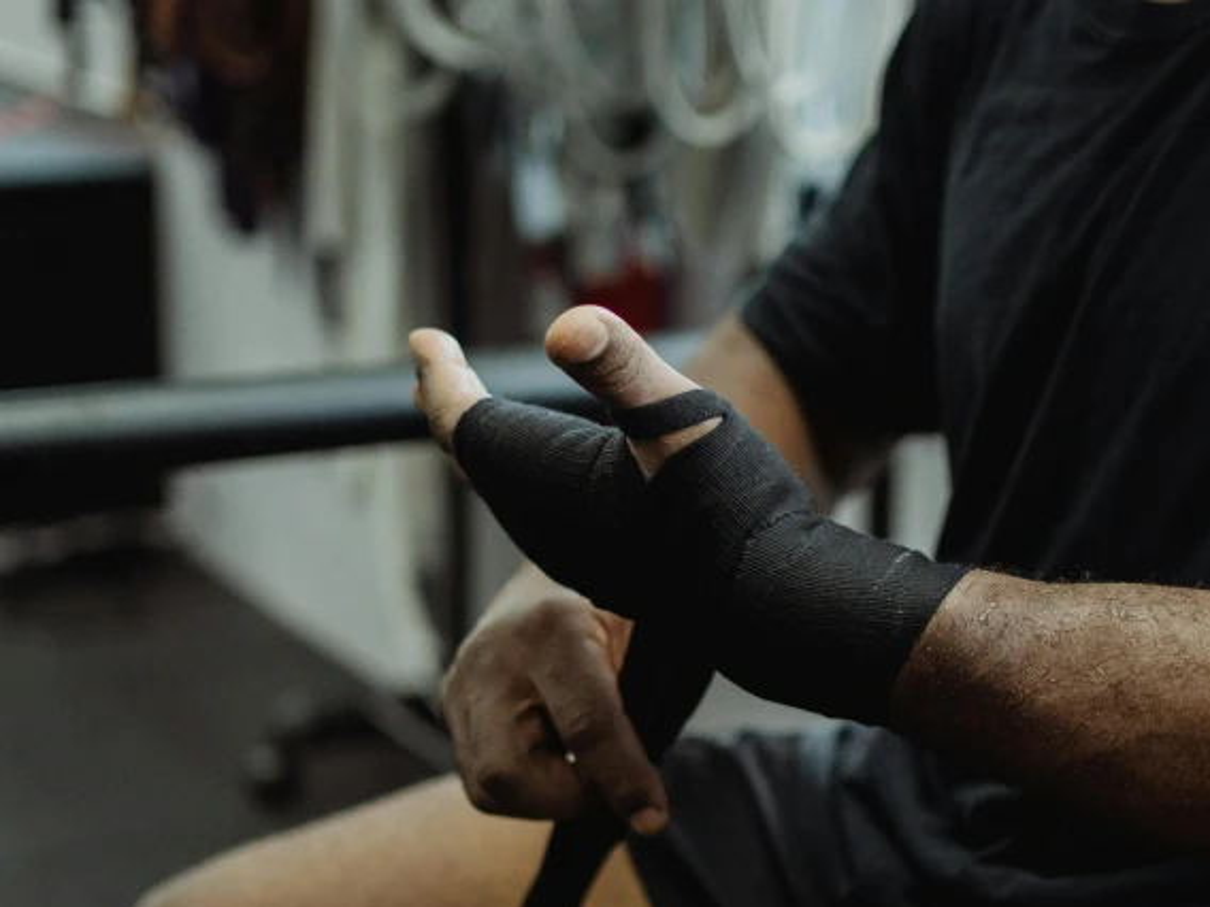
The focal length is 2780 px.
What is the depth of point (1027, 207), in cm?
116.0
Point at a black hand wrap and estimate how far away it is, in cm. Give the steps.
Location: (710, 548)
Opposite edges: (459, 424), (910, 646)
Size in pixels = sqrt((910 - 459)^2 + (646 - 424)^2) = 503 px
Physical size: about 17.0 cm
Distance = focal length * physical size / size in pixels = 2780 * 17.0 / 503 = 94.0 cm
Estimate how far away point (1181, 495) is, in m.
1.076
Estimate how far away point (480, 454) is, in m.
0.969
